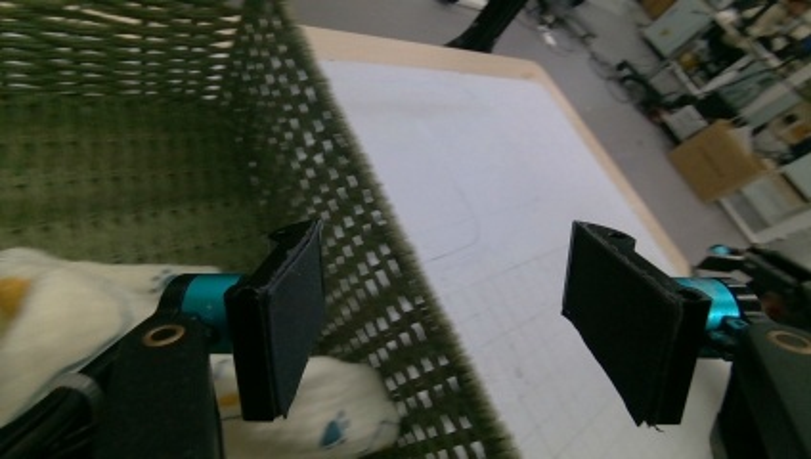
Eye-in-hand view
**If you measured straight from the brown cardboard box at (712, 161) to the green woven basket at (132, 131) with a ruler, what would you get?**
~324.5 cm

